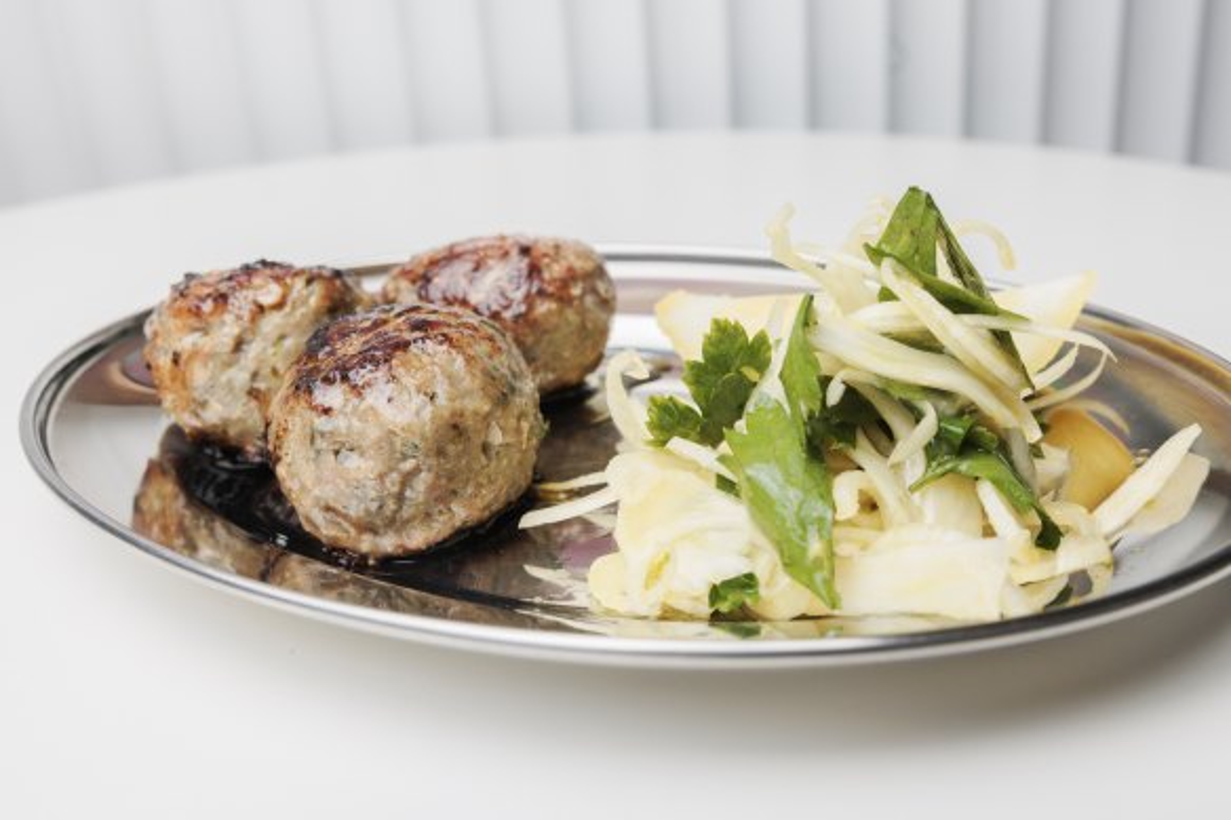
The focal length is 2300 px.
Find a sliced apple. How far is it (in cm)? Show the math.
Position in the image: (707, 308)
Edge pixels: (658, 325), (802, 296)
Apparent span = √((802 - 658)² + (325 - 296)²) = 147 px
Real span ≈ 3.1 cm
Depth = focal length × real span / apparent span = 2300 × 3.1 / 147 = 48.5 cm
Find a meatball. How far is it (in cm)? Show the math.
Position in the image: (403, 428)
Edge pixels: (281, 483), (528, 372)
Apparent span = √((528 - 281)² + (483 - 372)²) = 271 px
Real span ≈ 5.0 cm
Depth = focal length × real span / apparent span = 2300 × 5.0 / 271 = 42.4 cm
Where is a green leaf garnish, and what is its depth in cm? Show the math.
Position in the image: (787, 496)
Edge pixels: (755, 410), (831, 608)
Apparent span = √((831 - 755)² + (608 - 410)²) = 212 px
Real span ≈ 3.6 cm
Depth = focal length × real span / apparent span = 2300 × 3.6 / 212 = 39.1 cm
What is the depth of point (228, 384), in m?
0.465
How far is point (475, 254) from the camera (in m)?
0.495
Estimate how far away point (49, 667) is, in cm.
40.9
